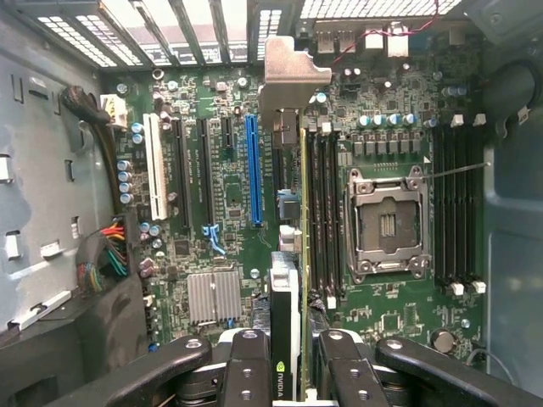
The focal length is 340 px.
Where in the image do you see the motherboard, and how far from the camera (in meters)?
(228, 220), 0.292 meters

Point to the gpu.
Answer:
(285, 313)

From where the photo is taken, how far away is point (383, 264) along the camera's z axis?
299 mm

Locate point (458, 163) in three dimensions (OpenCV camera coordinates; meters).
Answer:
(0.168, -0.040, 0.296)

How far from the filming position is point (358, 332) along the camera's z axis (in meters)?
0.307

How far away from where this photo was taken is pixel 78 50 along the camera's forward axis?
22.6 centimetres

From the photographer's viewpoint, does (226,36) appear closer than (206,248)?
Yes

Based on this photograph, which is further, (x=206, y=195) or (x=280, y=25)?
(x=206, y=195)

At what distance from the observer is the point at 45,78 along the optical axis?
0.659ft

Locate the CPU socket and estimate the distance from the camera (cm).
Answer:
(387, 224), 29.8 cm

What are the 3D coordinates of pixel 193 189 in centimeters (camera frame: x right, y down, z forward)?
(-6.6, -1.5, 28.7)

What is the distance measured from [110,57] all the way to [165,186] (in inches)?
4.14

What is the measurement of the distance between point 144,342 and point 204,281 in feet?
0.220

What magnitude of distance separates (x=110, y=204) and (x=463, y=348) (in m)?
0.348

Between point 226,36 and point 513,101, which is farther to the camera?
point 513,101

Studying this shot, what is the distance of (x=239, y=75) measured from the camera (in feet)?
0.926

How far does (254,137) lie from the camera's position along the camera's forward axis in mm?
282

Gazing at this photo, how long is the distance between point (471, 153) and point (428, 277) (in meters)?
0.119

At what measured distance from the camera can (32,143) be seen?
18.6 cm

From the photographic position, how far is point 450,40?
0.872 feet
